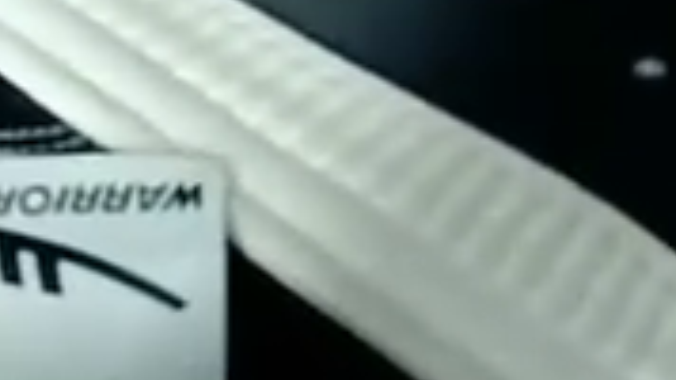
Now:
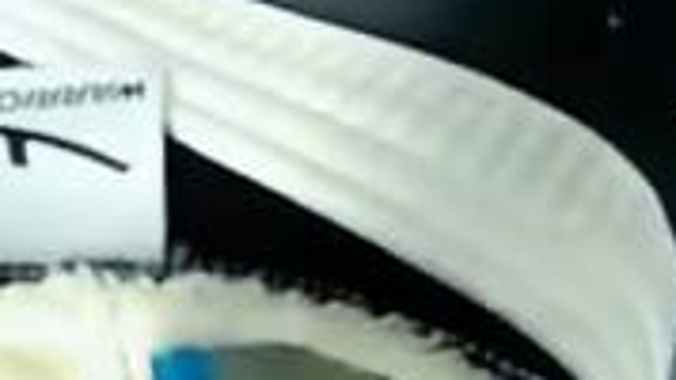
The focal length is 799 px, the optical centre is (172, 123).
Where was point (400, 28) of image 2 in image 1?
[483, 110]
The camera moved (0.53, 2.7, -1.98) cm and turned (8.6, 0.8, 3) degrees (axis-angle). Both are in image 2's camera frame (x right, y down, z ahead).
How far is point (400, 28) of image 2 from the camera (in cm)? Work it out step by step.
In image 1: (483, 110)
Lens distortion: too large to triangulate
Depth by eye ≈ 12.5 cm
